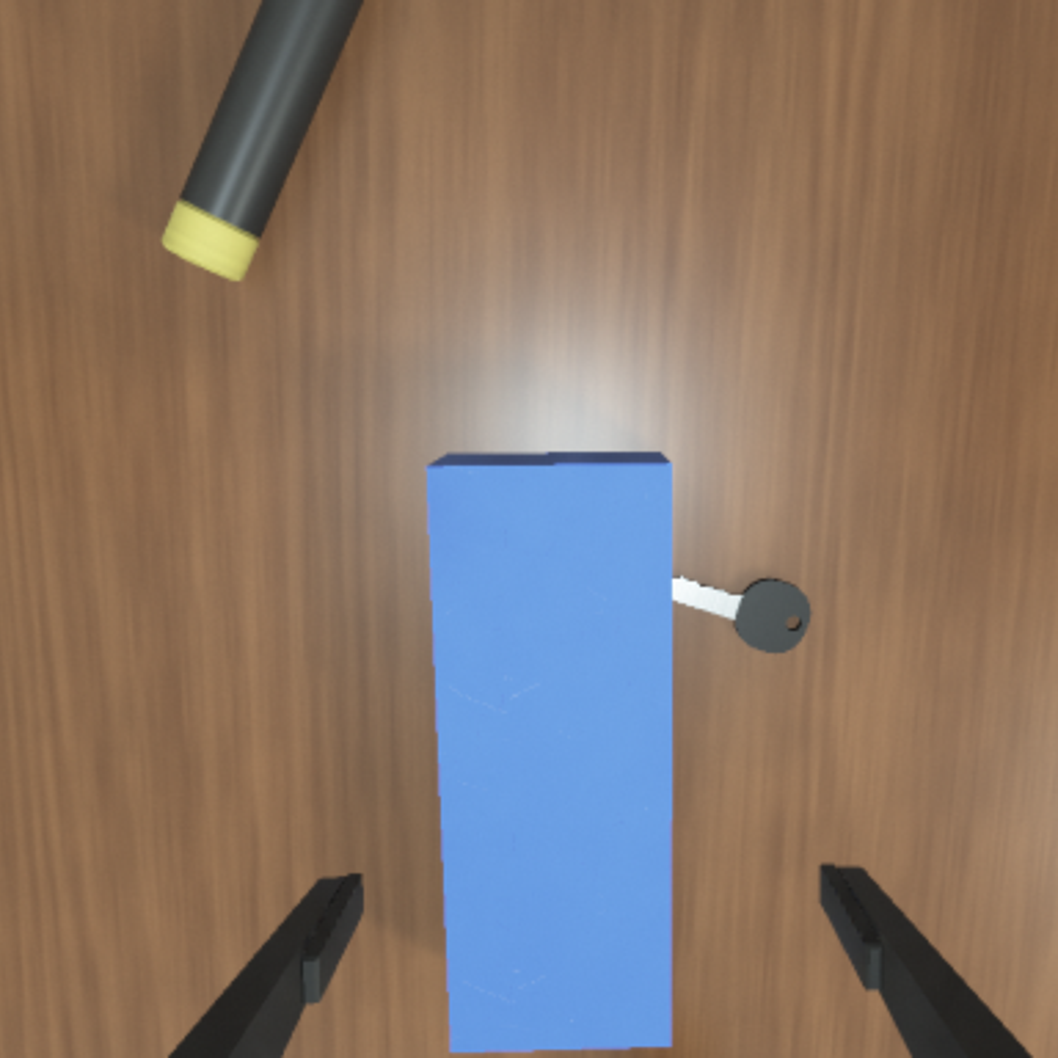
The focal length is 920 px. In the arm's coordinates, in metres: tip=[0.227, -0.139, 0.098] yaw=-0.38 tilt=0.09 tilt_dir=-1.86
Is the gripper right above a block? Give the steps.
Block: pixel (555, 745)
Where the gripper would land: (588, 739)
Error right in the picture ≈ -0.007 m
Error up in the picture ≈ -0.002 m
Picture right, in the arm's axes = (cos(yaw), sin(yaw)) = (cos(-0.38), sin(-0.38)) = (0.929, -0.371)
Picture up, in the arm's axes = (-sin(yaw), cos(yaw)) = (0.371, 0.929)
Move = error right × picture right + error up × picture up = -0.007 × (0.929, -0.371) + (-0.002) × (0.371, 0.929) = (-0.007, 0.001) m
New position = tip + move = (0.227, -0.139) + (-0.007, 0.001) = (0.220, -0.138) m
Distance to move = √((-0.007)² + 0.001²) = 0.007 m
Lined up (within 0.02 m)? 0.007 < 0.02, so yes
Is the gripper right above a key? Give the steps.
Key: pixel (753, 610)
Where the gripper would land: (588, 739)
Error right in the picture ≈ 0.043 m
Error up in the picture ≈ 0.022 m
Picture right, in the arm's axes = (cos(yaw), sin(yaw)) = (cos(-0.38), sin(-0.38)) = (0.929, -0.371)
Picture up, in the arm's axes = (-sin(yaw), cos(yaw)) = (0.371, 0.929)
Move = error right × picture right + error up × picture up = 0.043 × (0.929, -0.371) + 0.022 × (0.371, 0.929) = (0.048, 0.004) m
New position = tip + move = (0.227, -0.139) + (0.048, 0.004) = (0.275, -0.135) m
Distance to move = √(0.048² + 0.004²) = 0.048 m
Lined up (within 0.02 m)? 0.048 ≥ 0.02, so no
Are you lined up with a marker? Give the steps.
Marker: pixel (257, 130)
Where the gripper would land: (588, 739)
Error right in the picture ≈ -0.068 m
Error up in the picture ≈ 0.133 m
Picture right, in the arm's axes = (cos(yaw), sin(yaw)) = (cos(-0.38), sin(-0.38)) = (0.929, -0.371)
Picture up, in the arm's axes = (-sin(yaw), cos(yaw)) = (0.371, 0.929)
Move = error right × picture right + error up × picture up = -0.068 × (0.929, -0.371) + 0.133 × (0.371, 0.929) = (-0.014, 0.149) m
New position = tip + move = (0.227, -0.139) + (-0.014, 0.149) = (0.213, 0.010) m
Distance to move = √((-0.014)² + 0.149²) = 0.150 m
Lined up (within 0.02 m)? 0.150 ≥ 0.02, so no
